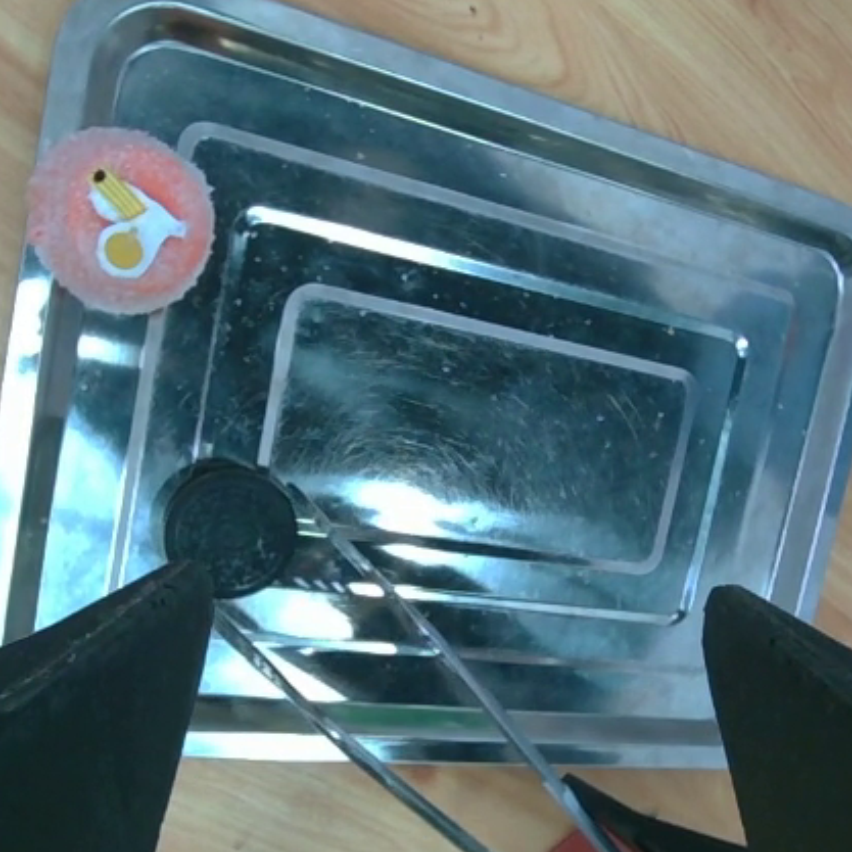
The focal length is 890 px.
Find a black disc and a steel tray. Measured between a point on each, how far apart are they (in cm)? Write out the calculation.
Black disc: at (229, 528), depth ≈ 30.3 cm
Steel tray: at (524, 327), depth ≈ 34.7 cm
Difference in the image plane ≈ 12.9 cm
Depth difference = 34.7 - 30.3 = 4.4 cm
Total distance = √(difference in the image plane² + depth difference²) = √(12.9² + 4.4²) = 13.6 cm
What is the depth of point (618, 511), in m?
0.376
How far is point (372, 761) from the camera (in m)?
0.348
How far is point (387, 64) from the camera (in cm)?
30.1
